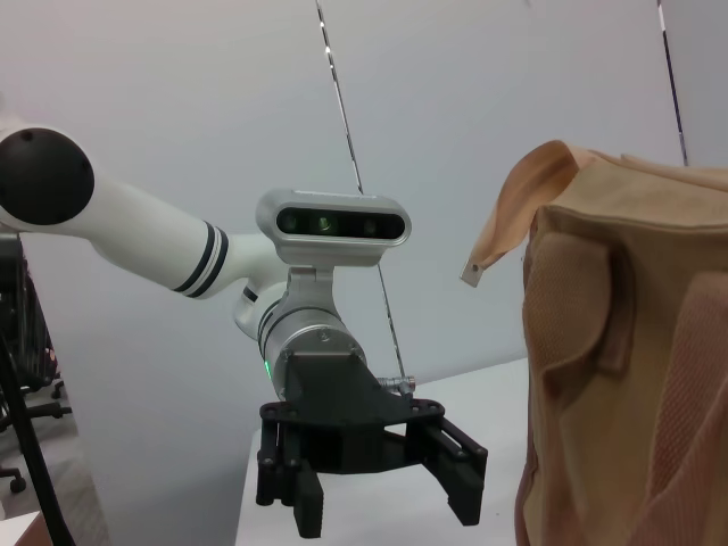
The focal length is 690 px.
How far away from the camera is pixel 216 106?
793 millimetres

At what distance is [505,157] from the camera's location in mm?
833

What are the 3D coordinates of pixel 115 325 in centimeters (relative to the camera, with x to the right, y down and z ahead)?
(-29.9, 6.0, 81.0)

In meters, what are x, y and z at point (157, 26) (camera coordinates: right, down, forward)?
(-0.239, -0.277, 0.777)

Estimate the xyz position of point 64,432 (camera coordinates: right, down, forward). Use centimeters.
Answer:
(-160.8, 82.9, 364.1)

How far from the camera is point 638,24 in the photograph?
833 mm

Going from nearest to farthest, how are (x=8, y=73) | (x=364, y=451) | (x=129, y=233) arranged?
(x=364, y=451)
(x=129, y=233)
(x=8, y=73)

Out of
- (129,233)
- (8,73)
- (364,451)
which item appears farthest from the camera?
(8,73)

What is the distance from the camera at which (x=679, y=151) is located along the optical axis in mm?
855

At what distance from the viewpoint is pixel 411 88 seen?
0.813m

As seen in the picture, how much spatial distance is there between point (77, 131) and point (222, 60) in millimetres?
180

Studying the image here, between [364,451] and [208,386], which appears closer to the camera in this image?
[364,451]

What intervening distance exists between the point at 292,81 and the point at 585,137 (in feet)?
1.171

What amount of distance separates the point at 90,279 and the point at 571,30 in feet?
2.085

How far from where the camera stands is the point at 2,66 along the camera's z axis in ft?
2.508

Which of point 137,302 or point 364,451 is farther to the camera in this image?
point 137,302

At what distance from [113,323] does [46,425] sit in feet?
11.497

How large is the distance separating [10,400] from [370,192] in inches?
45.70

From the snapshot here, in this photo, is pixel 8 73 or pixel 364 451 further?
pixel 8 73

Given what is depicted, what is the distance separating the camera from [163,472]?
0.833 meters

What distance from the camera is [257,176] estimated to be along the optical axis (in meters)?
0.805

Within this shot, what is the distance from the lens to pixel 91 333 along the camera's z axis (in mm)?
808

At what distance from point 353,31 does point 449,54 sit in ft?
0.381
